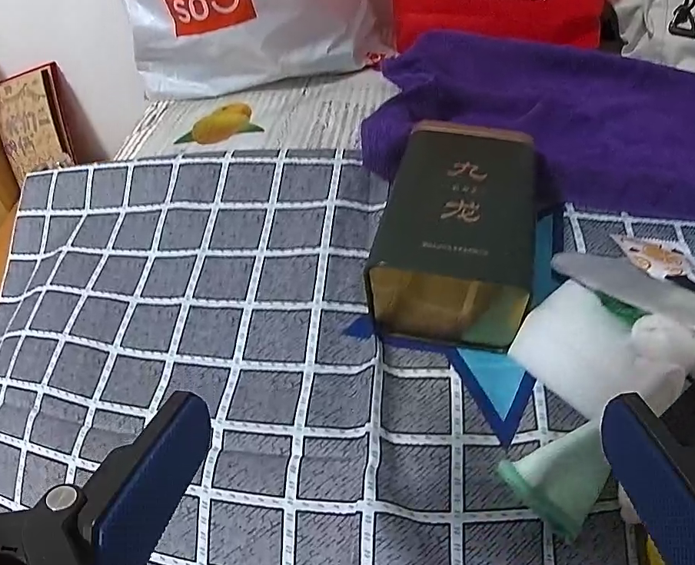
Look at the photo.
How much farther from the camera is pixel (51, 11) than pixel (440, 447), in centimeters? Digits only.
32.2
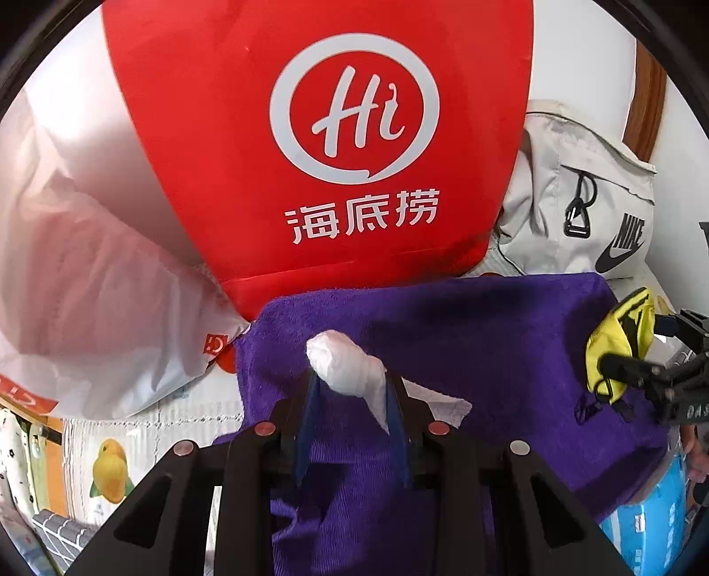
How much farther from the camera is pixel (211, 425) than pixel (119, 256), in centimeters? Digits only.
5.3
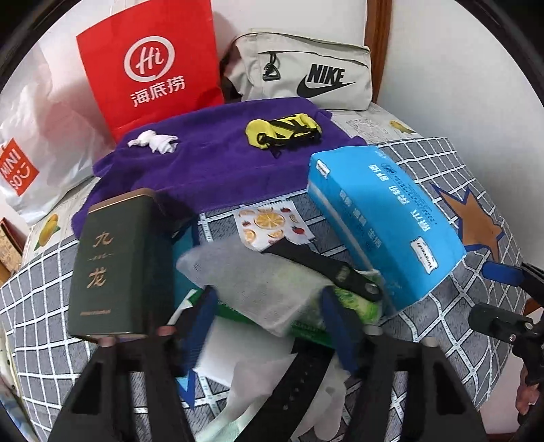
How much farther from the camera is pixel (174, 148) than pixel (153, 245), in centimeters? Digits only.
12.1
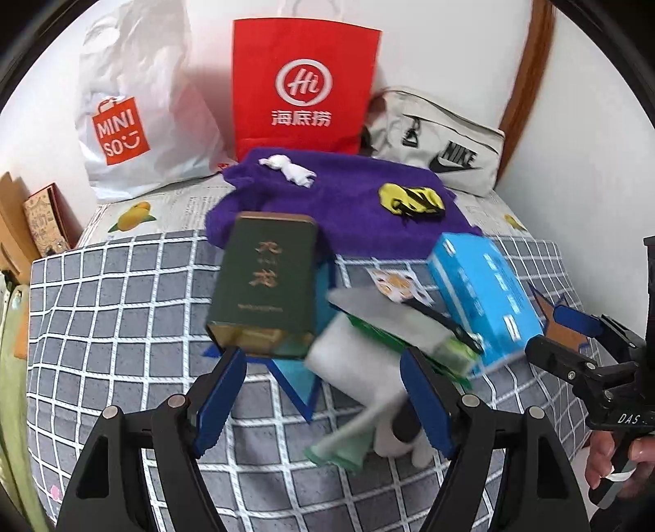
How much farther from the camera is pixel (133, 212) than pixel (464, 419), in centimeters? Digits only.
23.2
